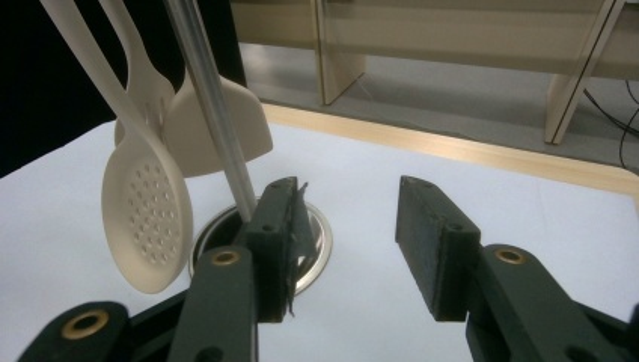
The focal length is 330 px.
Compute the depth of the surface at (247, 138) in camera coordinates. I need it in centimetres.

around 29 cm

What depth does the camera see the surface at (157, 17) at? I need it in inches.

around 45 in

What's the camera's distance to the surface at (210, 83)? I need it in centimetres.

around 22 cm

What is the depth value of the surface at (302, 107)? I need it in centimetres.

around 193 cm

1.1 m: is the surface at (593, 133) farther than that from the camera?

yes

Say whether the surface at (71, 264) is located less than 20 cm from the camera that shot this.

no

